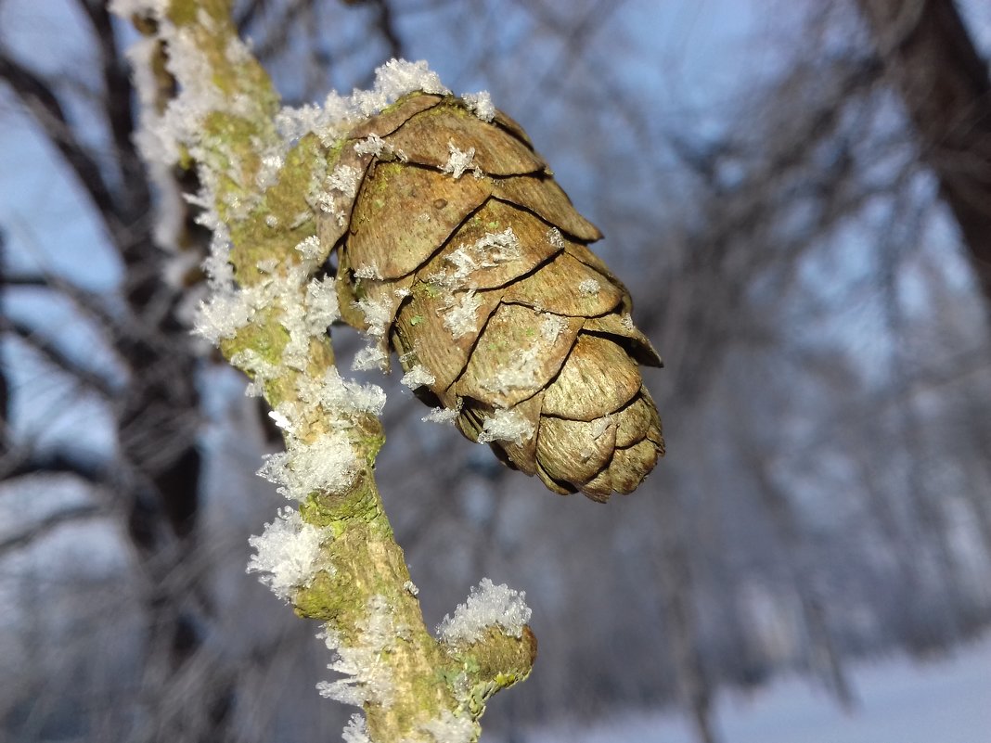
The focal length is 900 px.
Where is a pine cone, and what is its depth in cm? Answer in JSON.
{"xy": [493, 293], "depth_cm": 6.0}
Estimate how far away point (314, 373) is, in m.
0.065
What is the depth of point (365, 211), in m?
0.064
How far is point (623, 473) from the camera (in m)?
0.060
